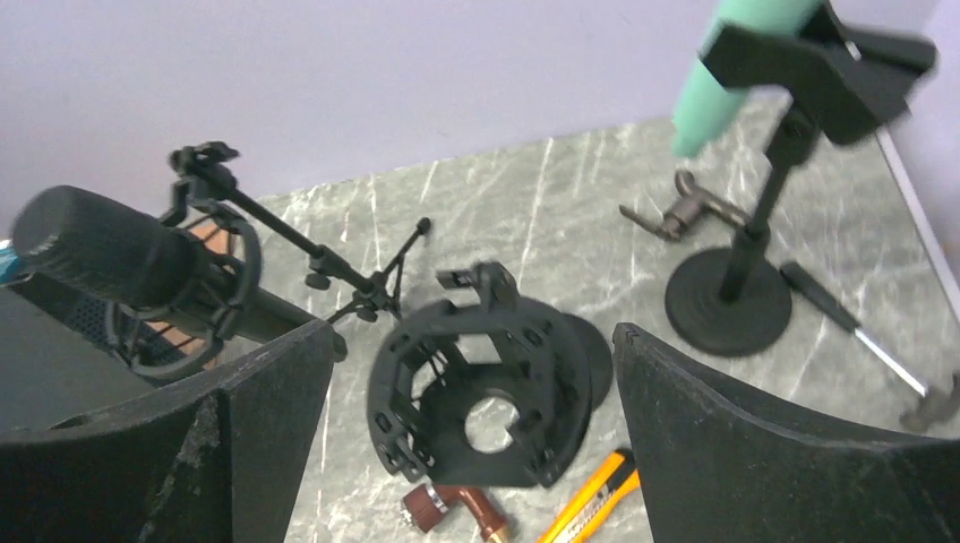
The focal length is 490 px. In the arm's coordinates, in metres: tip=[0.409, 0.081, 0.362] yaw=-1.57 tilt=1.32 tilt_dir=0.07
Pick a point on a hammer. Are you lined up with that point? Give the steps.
Hammer: at (937, 406)
Spot straight below the gripper: (523, 380)
Gap right in the picture: about 0.273 m
Gap up in the picture: about 0.020 m (as if seen from straight overhead; perspective puts the point's pixel below the landing spot)
Picture right, in the arm's axes = (cos(yaw), sin(yaw)) = (cos(-1.57), sin(-1.57)) = (0.001, -1.000)
Picture up, in the arm's axes = (-sin(yaw), cos(yaw)) = (1.000, 0.001)
Move = gap right * picture right + gap up * picture up = 0.273 * (0.001, -1.000) + 0.020 * (1.000, 0.001) = (0.020, -0.273) m
New position = tip + move = (0.409, 0.081) + (0.020, -0.273) = (0.429, -0.192) m
Distance to move = sqrt(0.020^2 + (-0.273)^2) = 0.274 m
Lined up (within 0.02 m)? 0.274 >= 0.02, so no
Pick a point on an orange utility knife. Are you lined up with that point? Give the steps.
Orange utility knife: at (615, 481)
Spot straight below the gripper: (523, 380)
Gap right in the picture: about 0.018 m
Gap up in the picture: about -0.032 m
Picture right, in the arm's axes = (cos(yaw), sin(yaw)) = (cos(-1.57), sin(-1.57)) = (0.001, -1.000)
Picture up, in the arm's axes = (-sin(yaw), cos(yaw)) = (1.000, 0.001)
Move = gap right * picture right + gap up * picture up = 0.018 * (0.001, -1.000) + (-0.032) * (1.000, 0.001) = (-0.032, -0.018) m
New position = tip + move = (0.409, 0.081) + (-0.032, -0.018) = (0.377, 0.063) m
Distance to move = sqrt((-0.032)^2 + (-0.018)^2) = 0.037 m
Lined up (within 0.02 m)? 0.037 >= 0.02, so no
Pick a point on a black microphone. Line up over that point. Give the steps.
Black microphone: at (94, 243)
Spot straight below the gripper: (523, 380)
Gap right in the picture: about -0.168 m
Gap up in the picture: about 0.053 m
Picture right, in the arm's axes = (cos(yaw), sin(yaw)) = (cos(-1.57), sin(-1.57)) = (0.001, -1.000)
Picture up, in the arm's axes = (-sin(yaw), cos(yaw)) = (1.000, 0.001)
Move = gap right * picture right + gap up * picture up = -0.168 * (0.001, -1.000) + 0.053 * (1.000, 0.001) = (0.053, 0.168) m
New position = tip + move = (0.409, 0.081) + (0.053, 0.168) = (0.462, 0.249) m
Distance to move = sqrt(0.053^2 + 0.168^2) = 0.176 m
Lined up before moving (within 0.02 m)? 0.176 >= 0.02, so no
